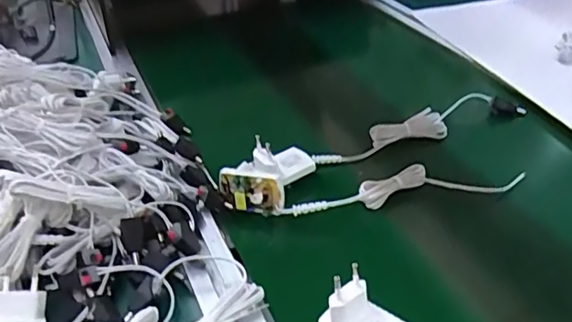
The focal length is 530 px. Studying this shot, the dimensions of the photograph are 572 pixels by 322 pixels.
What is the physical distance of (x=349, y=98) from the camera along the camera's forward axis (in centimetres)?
105.3

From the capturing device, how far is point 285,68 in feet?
3.15

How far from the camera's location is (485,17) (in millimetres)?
870

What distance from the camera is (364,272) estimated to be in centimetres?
52.1

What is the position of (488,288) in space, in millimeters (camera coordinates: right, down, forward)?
(204, 128, 537)

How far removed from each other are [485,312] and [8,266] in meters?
0.44

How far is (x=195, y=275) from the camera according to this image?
17.41 inches

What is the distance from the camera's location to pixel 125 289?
411 mm

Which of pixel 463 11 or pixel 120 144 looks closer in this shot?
pixel 120 144

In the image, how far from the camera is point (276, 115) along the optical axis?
1013 millimetres

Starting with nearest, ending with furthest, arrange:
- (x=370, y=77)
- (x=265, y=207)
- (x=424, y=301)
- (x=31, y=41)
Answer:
1. (x=265, y=207)
2. (x=424, y=301)
3. (x=31, y=41)
4. (x=370, y=77)

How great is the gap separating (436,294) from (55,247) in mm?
358

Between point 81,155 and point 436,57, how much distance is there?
779 millimetres

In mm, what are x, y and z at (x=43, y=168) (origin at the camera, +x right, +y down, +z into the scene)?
(-191, 6, 421)

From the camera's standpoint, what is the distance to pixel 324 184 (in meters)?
0.54

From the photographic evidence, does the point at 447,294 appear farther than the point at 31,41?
No

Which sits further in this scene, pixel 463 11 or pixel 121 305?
pixel 463 11

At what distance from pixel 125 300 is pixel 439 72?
0.85 m

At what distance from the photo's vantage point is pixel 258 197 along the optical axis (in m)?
0.48

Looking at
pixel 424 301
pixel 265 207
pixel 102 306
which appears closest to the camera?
pixel 102 306

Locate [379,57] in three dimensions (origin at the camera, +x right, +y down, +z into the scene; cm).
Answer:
(17.8, -19.6, 100.8)

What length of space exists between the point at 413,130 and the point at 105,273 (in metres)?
0.35

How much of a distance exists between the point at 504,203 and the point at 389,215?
11.3cm
